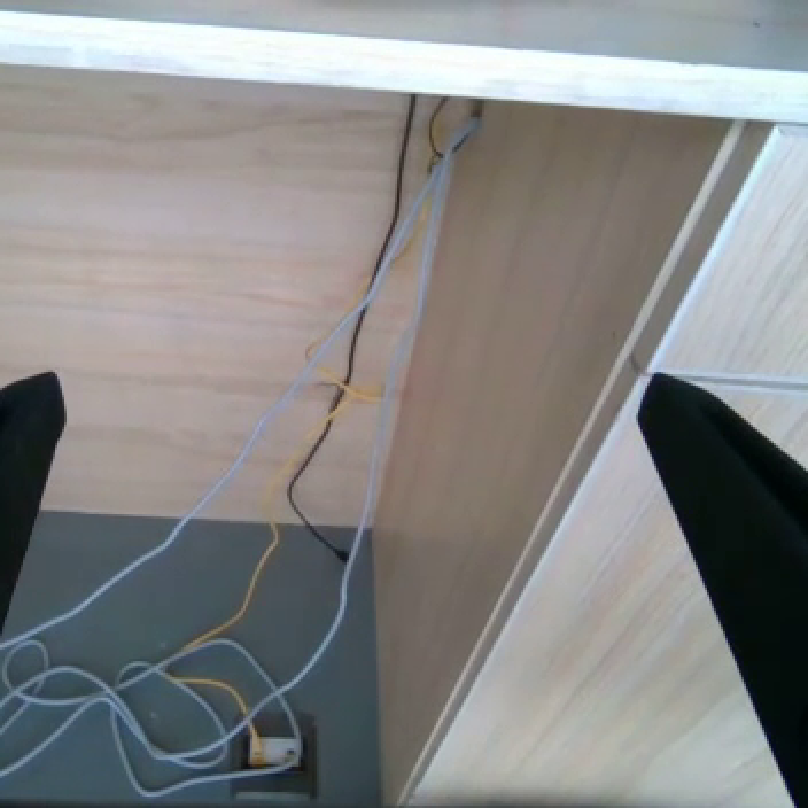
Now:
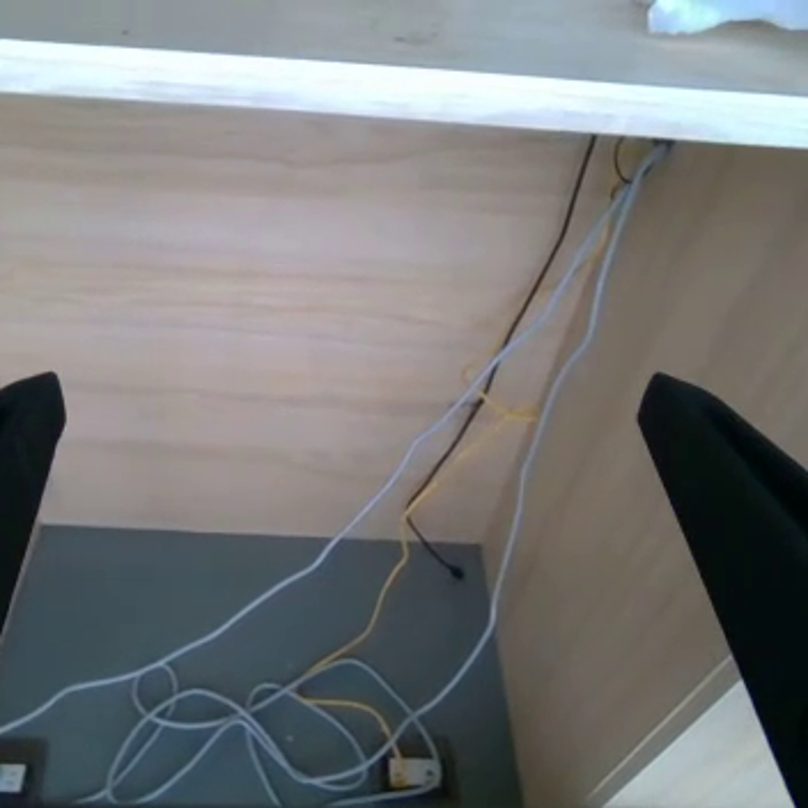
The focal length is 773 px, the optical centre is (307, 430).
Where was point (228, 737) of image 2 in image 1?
[91, 714]
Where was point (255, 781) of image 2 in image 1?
[114, 757]
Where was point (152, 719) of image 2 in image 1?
[18, 695]
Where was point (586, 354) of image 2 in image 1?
[426, 333]
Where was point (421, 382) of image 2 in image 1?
[282, 362]
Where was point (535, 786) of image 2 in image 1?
[389, 764]
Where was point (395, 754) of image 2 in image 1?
[253, 732]
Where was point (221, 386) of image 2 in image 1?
[87, 364]
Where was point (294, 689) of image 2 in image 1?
[164, 668]
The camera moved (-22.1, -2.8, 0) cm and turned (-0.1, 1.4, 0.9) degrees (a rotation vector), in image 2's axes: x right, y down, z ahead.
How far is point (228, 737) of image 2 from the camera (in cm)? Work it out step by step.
Match in image 1: (91, 714)
Lens distortion: small
Corrected for the turn = (91, 714) rotated by (0.1, -1.4, -0.9) degrees = (75, 718)
Disparity in x = 75 - 228 = -153 px
Pixels from centre = 75 - 307 = -232 px
Depth = (focal length * move right - pixels from centre * move ahead) / disparity = (773 * (-22.1) - (-232) * 0) / (-153) = (-17083.3 - 0) / (-153) = -17083.3 / (-153) = 111.7 cm
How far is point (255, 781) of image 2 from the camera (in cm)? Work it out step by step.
Match in image 1: (114, 757)
Lens distortion: small
Corrected for the turn = (114, 757) rotated by (0.1, -1.4, -0.9) degrees = (99, 761)
Disparity in x = 99 - 255 = -156 px
Pixels from centre = 99 - 307 = -208 px
Depth = (focal length * move right - pixels from centre * move ahead) / disparity = (773 * (-22.1) - (-208) * 0) / (-156) = (-17083.3 - 0) / (-156) = -17083.3 / (-156) = 109.5 cm
